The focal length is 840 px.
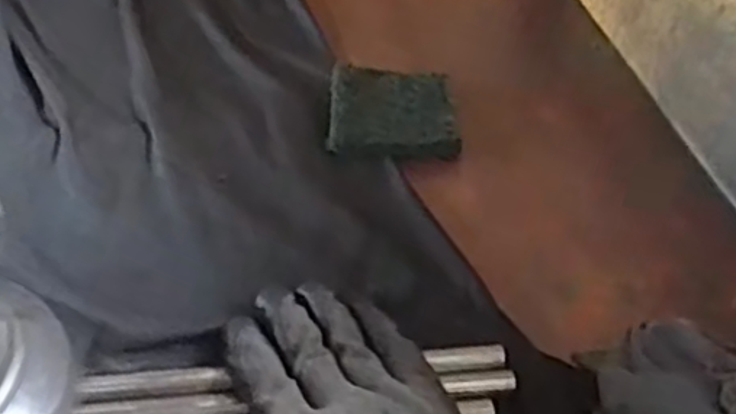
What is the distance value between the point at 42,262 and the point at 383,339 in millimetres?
180

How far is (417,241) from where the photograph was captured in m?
0.460

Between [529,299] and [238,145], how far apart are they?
0.618 feet

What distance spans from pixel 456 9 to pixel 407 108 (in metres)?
0.138

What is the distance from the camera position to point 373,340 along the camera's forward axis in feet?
1.260

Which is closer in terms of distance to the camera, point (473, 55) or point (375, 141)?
point (375, 141)

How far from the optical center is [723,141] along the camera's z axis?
1.613ft

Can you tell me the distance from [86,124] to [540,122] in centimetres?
27.7

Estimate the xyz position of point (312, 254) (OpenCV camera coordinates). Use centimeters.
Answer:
(-2.9, 2.5, 44.8)

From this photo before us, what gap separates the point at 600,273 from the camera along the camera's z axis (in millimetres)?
456

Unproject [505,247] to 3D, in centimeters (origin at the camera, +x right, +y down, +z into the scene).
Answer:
(7.6, 2.2, 46.2)

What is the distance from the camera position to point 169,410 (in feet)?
1.236

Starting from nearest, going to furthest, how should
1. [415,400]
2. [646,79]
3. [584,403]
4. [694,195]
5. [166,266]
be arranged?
[415,400] → [584,403] → [166,266] → [694,195] → [646,79]

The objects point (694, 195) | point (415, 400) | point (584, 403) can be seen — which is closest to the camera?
point (415, 400)

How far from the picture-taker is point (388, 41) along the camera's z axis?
58.8 centimetres

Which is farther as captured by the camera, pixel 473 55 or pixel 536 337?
pixel 473 55

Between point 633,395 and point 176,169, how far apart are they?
10.86 inches

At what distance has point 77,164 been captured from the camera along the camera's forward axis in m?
0.478

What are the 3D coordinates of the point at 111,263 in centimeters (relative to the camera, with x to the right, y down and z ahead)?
(-13.2, 2.9, 43.2)

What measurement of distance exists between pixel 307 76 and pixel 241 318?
0.635ft

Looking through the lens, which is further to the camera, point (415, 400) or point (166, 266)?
point (166, 266)

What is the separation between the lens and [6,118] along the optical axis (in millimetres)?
508

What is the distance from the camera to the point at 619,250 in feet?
1.530
